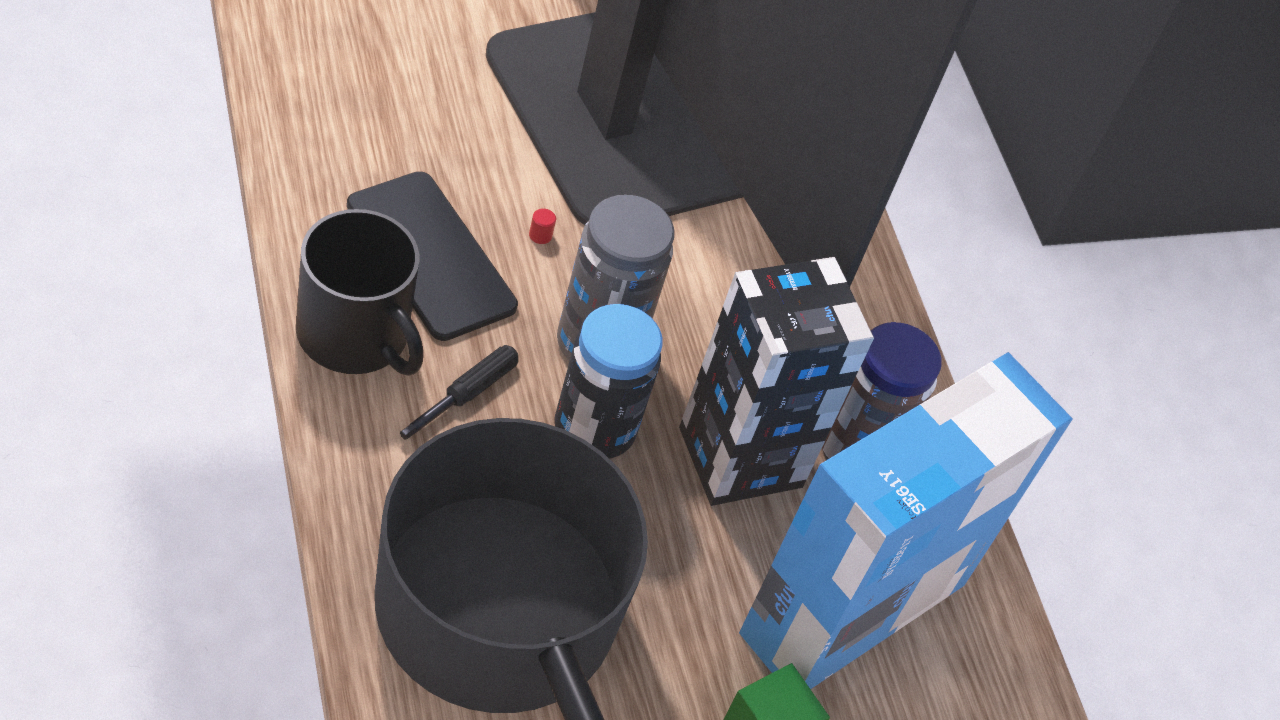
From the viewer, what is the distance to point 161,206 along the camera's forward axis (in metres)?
2.536

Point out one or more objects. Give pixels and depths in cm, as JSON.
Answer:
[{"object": "jar", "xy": [617, 262], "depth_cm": 131.2}, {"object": "box", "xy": [773, 379], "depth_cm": 124.7}]

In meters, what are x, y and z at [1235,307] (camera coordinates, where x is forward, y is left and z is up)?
(2.795, -0.869, 0.077)

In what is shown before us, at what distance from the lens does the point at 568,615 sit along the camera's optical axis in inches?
50.78

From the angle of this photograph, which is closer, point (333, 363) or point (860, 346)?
point (860, 346)

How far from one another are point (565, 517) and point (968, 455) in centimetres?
30.5

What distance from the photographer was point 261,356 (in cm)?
242.5

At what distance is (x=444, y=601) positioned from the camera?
4.194 ft

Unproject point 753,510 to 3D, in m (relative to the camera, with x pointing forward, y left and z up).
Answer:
(1.373, -0.081, -0.108)

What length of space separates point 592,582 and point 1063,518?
134.0cm

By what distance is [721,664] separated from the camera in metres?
1.294

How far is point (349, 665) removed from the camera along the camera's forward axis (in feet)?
4.077

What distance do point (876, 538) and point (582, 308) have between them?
32.9cm

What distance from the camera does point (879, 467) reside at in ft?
3.764

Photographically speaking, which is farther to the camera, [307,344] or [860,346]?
[307,344]

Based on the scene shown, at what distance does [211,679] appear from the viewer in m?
2.156

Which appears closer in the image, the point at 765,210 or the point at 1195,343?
the point at 765,210

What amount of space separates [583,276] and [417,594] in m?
0.249
